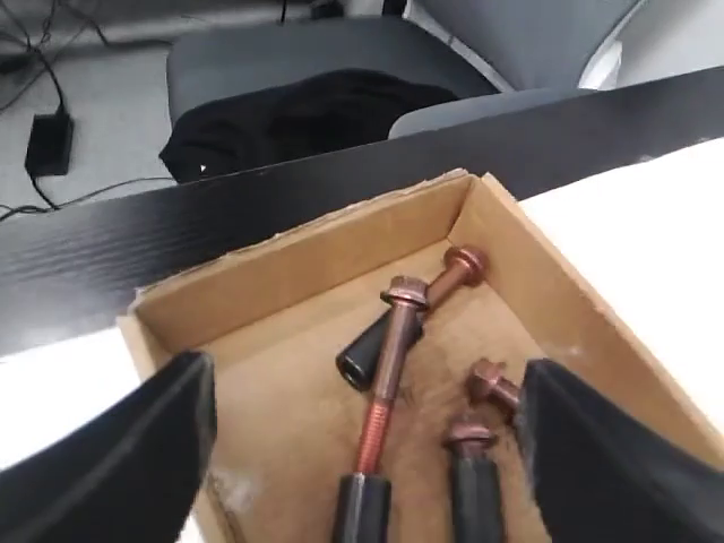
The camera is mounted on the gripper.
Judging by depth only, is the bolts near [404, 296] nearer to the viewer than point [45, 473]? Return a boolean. False
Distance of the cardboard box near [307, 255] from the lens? Somewhere near 8.9 inches.
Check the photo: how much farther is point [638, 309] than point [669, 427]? Approximately 3.0 inches.
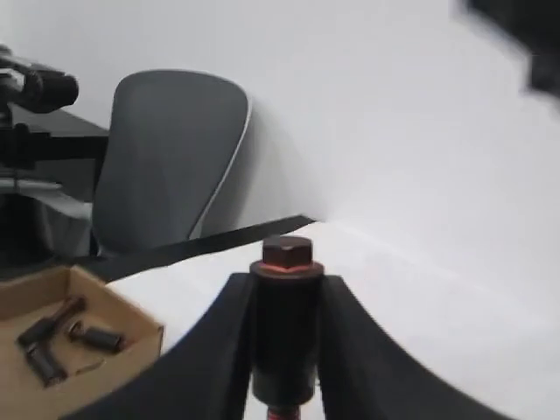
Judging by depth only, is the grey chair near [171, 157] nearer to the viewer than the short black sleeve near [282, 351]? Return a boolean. False
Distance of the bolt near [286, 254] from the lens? Somewhere near 4.4 inches.
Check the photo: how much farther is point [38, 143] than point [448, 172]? Approximately 18.5 inches.
